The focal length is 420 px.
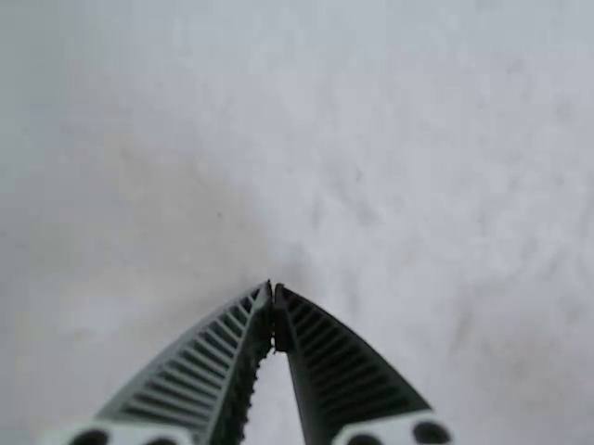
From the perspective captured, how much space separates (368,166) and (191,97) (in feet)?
0.172

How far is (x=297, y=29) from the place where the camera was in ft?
0.363

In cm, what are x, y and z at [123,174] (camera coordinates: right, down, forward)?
(-5.0, -1.4, 12.1)

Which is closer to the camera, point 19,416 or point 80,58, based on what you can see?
point 80,58

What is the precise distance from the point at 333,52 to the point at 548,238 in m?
0.080

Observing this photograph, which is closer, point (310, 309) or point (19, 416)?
point (310, 309)

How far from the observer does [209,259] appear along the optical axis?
125mm

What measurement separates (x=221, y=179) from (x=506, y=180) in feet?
0.262

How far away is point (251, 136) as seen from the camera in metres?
0.117

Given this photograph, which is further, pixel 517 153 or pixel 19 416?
pixel 19 416

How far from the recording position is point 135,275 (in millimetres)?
127

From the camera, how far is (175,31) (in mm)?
112

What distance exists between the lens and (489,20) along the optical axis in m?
0.109

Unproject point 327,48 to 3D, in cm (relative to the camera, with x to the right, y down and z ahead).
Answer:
(0.8, -4.7, 11.1)

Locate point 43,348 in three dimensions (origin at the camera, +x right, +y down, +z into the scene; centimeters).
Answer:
(-8.1, 3.9, 13.4)

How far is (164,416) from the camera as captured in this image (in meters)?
0.080

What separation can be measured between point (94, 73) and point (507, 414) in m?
0.159

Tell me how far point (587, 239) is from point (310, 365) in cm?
8.9

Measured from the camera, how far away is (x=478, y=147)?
116 millimetres

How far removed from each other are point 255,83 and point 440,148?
5.4 cm

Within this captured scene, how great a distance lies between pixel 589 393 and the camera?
130 millimetres
